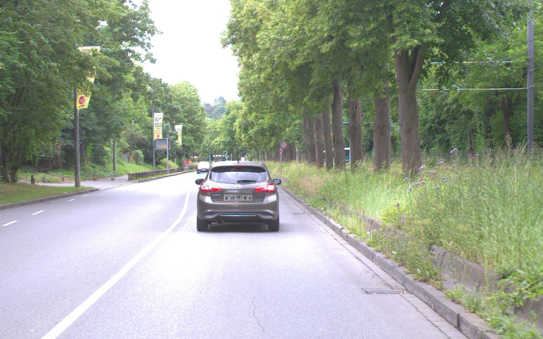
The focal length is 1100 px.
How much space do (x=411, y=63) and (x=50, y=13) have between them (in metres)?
17.6

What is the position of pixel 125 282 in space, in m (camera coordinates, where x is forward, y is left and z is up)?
(13.85, 1.84, -1.42)

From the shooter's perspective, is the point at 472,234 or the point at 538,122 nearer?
the point at 472,234

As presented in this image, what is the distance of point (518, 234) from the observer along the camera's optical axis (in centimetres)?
1071

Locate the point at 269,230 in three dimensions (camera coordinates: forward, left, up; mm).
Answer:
(24833, 41, -1365)

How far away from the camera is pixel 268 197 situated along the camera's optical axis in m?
22.5

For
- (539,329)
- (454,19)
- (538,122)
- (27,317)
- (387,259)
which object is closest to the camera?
(539,329)

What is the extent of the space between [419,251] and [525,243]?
12.2ft

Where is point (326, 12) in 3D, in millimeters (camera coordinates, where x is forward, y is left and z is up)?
(33686, -1701, 4788)

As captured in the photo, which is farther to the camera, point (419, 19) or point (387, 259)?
point (419, 19)

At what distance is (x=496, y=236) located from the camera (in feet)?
38.0

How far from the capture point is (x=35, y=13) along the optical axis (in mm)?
43033

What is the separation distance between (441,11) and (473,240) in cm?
1550

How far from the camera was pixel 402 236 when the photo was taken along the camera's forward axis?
623 inches

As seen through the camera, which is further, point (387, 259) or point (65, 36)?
point (65, 36)

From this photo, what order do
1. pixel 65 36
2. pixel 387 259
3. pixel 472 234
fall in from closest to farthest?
pixel 472 234, pixel 387 259, pixel 65 36

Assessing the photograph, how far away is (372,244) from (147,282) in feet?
19.0

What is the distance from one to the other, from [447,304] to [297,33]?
24127mm

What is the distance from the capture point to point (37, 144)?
59.6 m

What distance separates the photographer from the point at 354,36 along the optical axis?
33.8 m

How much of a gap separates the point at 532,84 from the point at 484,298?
68894 mm

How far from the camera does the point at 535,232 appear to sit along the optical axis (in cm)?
1056

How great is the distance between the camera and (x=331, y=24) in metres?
28.8
